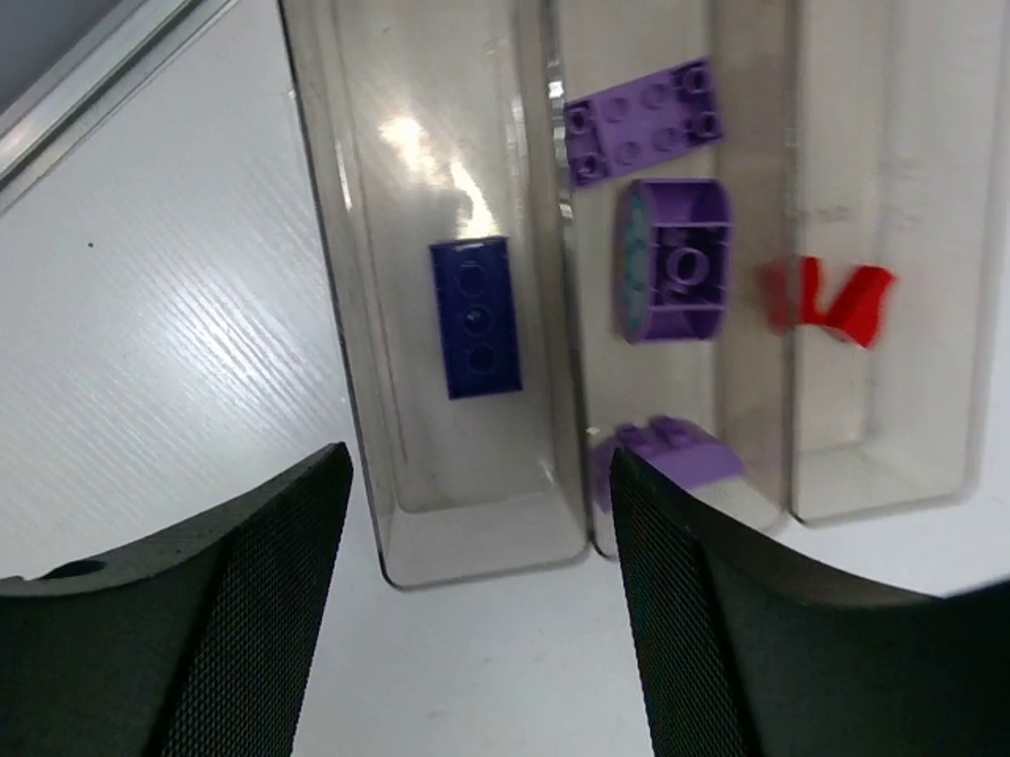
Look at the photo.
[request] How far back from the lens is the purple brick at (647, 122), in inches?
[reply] Roughly 9.1 in.
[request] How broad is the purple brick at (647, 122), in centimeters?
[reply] Maybe 3.1 cm.
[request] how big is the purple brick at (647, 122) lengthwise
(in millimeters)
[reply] Estimated 60 mm.
